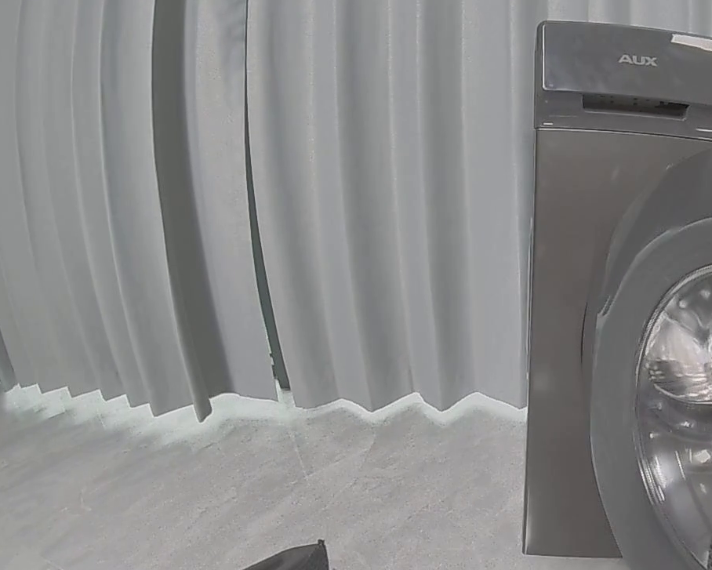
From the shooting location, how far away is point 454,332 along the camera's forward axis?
1.072 meters

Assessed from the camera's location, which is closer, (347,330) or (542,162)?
(542,162)

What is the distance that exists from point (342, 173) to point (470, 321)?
505 mm

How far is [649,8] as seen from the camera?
699 mm

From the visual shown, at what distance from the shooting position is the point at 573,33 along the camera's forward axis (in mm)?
376

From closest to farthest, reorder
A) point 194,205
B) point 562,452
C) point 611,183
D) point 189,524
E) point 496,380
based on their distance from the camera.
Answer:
1. point 611,183
2. point 562,452
3. point 189,524
4. point 496,380
5. point 194,205

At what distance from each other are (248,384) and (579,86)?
119.3 cm

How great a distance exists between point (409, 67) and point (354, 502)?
1011 mm

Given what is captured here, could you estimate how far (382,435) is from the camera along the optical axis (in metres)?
1.097

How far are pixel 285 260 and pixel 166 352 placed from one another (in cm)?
44.7

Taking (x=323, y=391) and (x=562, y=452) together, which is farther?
(x=323, y=391)

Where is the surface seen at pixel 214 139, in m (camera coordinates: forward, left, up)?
(1.091, 0.381, 0.376)

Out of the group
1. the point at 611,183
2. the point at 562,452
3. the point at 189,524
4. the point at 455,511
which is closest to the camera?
the point at 611,183

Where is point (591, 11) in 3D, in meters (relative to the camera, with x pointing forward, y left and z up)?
(0.724, -0.459, 0.637)

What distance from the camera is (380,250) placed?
1.116 m

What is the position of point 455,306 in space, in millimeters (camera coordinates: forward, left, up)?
(1056, -258, -53)

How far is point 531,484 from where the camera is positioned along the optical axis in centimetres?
54.5

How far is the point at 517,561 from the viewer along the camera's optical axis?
0.606 m

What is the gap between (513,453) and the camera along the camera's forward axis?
910 millimetres

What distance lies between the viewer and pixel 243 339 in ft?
4.080

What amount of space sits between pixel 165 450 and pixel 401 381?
2.457ft

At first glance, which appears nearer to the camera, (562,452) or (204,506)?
(562,452)

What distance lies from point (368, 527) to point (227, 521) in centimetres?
33.6
